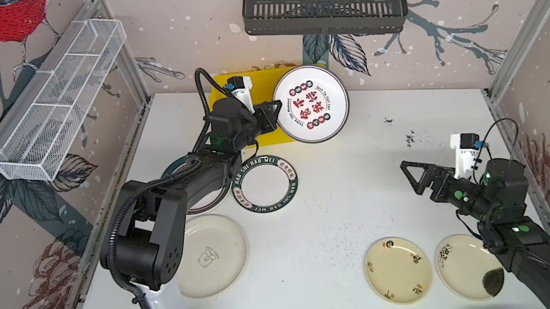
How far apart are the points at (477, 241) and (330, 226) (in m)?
0.358
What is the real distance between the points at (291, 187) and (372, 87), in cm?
48.9
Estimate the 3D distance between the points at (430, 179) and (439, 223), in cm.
29.6
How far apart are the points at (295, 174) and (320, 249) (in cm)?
21.7
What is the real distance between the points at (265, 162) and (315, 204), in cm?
19.2
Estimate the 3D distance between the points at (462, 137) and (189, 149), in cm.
54.7
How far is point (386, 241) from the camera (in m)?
0.894
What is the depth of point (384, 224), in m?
0.949
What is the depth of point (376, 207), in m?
0.969
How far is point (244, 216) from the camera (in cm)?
95.5
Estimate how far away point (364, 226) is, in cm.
93.8
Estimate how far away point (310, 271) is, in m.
0.862
